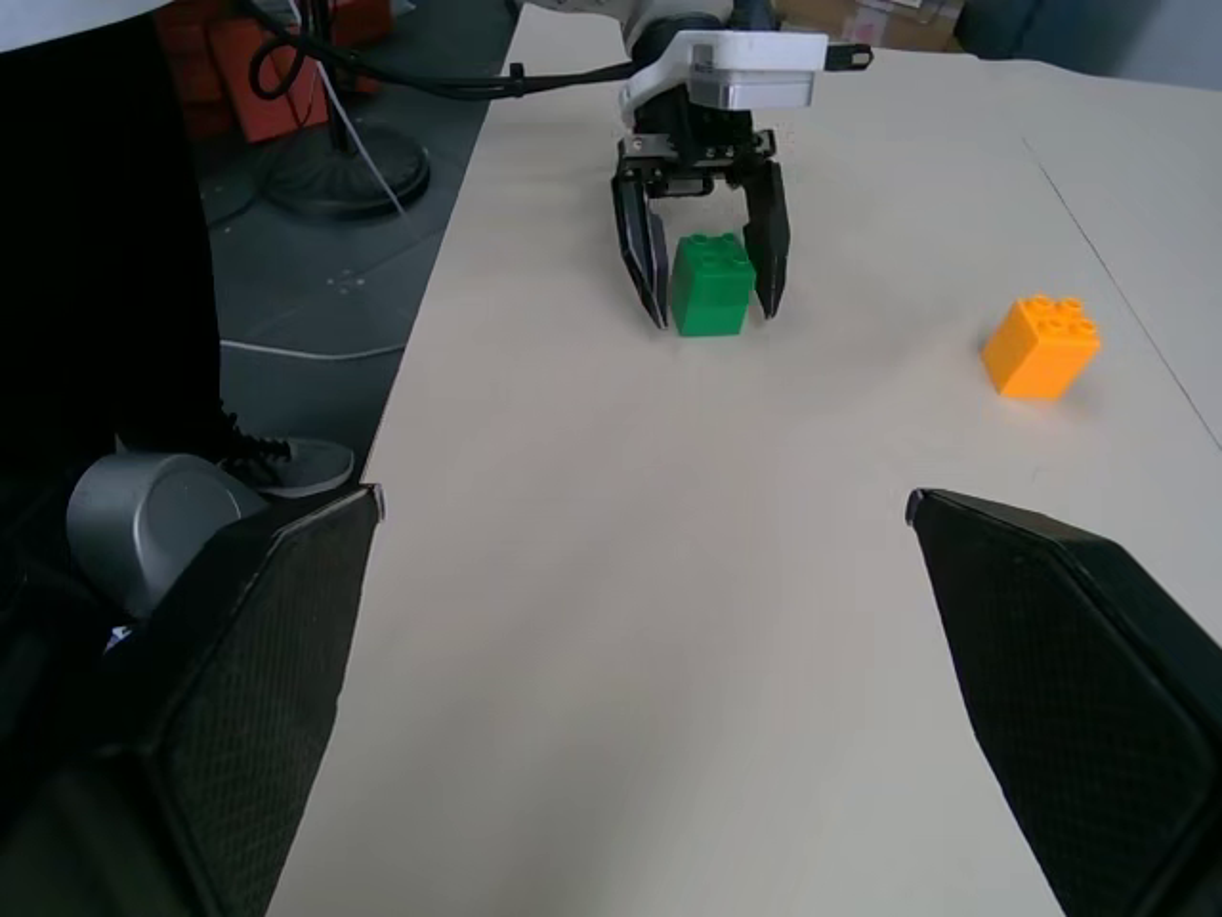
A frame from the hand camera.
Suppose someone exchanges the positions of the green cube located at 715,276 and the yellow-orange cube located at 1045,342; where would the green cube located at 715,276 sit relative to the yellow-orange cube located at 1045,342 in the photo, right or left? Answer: right
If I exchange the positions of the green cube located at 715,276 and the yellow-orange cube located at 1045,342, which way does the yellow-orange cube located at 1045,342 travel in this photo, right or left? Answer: left
